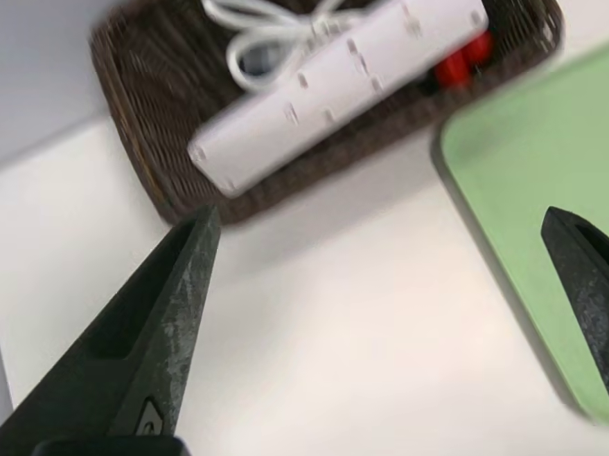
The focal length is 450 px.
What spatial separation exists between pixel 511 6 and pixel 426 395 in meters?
0.290

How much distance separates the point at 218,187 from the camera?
346 millimetres

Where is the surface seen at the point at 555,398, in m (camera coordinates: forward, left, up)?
(0.306, -0.184, -0.125)

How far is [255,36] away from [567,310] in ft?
1.088

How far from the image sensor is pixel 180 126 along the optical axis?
1.240ft

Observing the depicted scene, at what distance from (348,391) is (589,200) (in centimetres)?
24.3

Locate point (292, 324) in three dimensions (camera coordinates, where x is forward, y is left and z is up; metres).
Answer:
(0.367, 0.009, -0.079)

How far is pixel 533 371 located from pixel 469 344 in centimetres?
5.0

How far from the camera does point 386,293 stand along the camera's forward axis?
355 mm

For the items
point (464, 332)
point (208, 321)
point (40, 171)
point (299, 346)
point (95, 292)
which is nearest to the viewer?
point (464, 332)

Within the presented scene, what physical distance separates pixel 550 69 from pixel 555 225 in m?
0.323

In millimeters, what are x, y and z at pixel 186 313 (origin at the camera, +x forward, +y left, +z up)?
(98, 25, -18)

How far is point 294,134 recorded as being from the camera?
33.6cm

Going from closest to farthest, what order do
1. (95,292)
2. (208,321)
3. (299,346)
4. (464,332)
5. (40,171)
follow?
(464,332)
(299,346)
(208,321)
(95,292)
(40,171)

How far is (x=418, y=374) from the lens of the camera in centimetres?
33.4

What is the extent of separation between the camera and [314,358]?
35.6cm

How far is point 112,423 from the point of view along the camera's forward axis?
64 mm

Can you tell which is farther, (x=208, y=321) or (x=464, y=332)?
(x=208, y=321)

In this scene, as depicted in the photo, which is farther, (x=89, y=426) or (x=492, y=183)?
(x=492, y=183)

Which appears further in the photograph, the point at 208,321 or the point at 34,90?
the point at 34,90

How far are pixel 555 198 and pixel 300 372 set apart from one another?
24.8cm

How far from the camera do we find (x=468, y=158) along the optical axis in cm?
36.4

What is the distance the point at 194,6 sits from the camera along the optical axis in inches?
14.56
